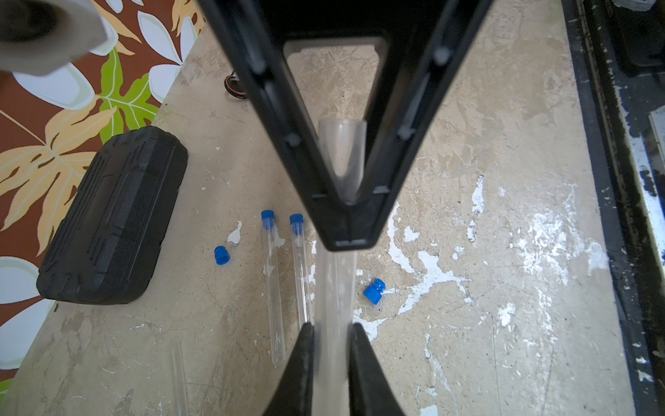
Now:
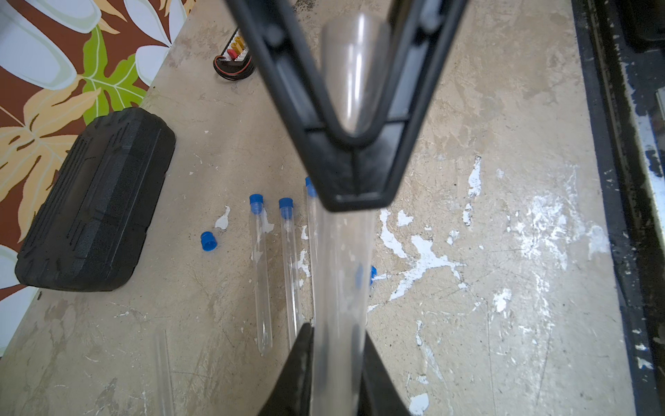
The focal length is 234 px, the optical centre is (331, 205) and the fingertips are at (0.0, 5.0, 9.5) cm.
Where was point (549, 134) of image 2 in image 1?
[548, 154]
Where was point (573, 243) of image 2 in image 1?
[573, 259]
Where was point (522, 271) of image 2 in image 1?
[525, 286]
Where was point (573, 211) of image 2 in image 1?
[572, 229]
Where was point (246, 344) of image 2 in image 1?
[259, 357]
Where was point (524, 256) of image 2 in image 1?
[527, 271]
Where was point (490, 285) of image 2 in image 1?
[495, 299]
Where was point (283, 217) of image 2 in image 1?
[294, 232]
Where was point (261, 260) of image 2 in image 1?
[273, 274]
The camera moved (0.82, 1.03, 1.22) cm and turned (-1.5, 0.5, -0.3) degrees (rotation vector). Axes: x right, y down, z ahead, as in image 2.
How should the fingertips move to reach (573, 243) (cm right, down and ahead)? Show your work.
Match in image 1: (573, 259)
Lens distortion: small
Without the rotation = (573, 259) rotated by (1.5, -0.5, 0.3) degrees = (567, 253)
Shift in y = 253 - 243 = 10 px
Pixels from centre = 253 - 205 = 48 px
Depth = (focal length * move down - pixels from centre * move ahead) / shift = (234 * 1.03 - 48 * 1.22) / 10 = (241.02 - 58.56) / 10 = 182.46 / 10 = 18.2 cm
Right of the camera ~ 19.0 cm
Down from the camera ~ 2.8 cm
From the fingertips = (right, down, depth) - fingertips = (19.0, 2.8, 18.2) - (0.0, 5.0, 9.5) = (19.0, -2.2, 8.7) cm
Between the fingers? no
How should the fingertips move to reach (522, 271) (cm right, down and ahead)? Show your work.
Match in image 1: (525, 286)
Lens distortion: small
Without the rotation = (525, 286) rotated by (1.5, -0.5, 0.3) degrees = (520, 280)
Shift in y = 280 - 271 = 9 px, too small to triangulate
Depth by eye ~ 19.1 cm
Right of the camera ~ 15.7 cm
Down from the camera ~ 5.1 cm
From the fingertips = (right, down, depth) - fingertips = (15.7, 5.1, 19.1) - (0.0, 5.0, 9.5) = (15.7, 0.1, 9.6) cm
Between the fingers? no
